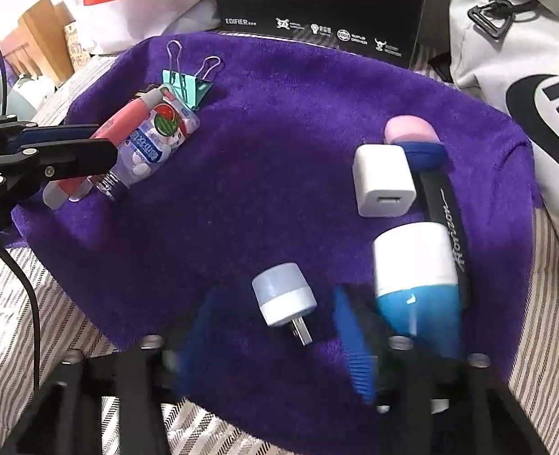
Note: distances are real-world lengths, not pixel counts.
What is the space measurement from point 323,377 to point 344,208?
3.43 inches

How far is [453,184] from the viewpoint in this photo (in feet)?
0.477

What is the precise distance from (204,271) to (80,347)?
9.9 cm

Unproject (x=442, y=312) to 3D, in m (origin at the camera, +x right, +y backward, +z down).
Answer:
(0.061, -0.087, 0.032)

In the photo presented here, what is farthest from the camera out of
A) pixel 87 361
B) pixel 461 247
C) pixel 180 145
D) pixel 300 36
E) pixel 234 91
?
pixel 300 36

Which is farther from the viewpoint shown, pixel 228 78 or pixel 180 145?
pixel 228 78

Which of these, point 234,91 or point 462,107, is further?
point 234,91

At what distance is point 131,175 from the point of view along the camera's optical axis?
5.98 inches

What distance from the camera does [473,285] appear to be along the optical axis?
0.372ft

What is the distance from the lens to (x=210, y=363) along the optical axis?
0.118m

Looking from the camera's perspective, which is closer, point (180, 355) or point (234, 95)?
point (180, 355)

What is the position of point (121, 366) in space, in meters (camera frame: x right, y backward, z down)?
(-0.045, -0.063, 0.040)

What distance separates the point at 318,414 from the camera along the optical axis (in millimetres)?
103

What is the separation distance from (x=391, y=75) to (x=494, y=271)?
135 millimetres

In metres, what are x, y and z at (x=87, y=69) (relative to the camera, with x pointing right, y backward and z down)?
(-0.277, -0.280, -0.224)

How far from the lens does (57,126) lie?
107 millimetres

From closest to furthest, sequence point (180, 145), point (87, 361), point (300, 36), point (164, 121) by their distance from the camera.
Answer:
point (87, 361), point (164, 121), point (180, 145), point (300, 36)

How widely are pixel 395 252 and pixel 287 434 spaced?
0.295 feet

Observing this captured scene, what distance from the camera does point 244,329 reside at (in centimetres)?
12.5

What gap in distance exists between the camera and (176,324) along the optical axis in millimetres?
88

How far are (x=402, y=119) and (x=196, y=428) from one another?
0.208 meters

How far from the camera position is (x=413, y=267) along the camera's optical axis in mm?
95

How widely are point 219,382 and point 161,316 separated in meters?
0.045
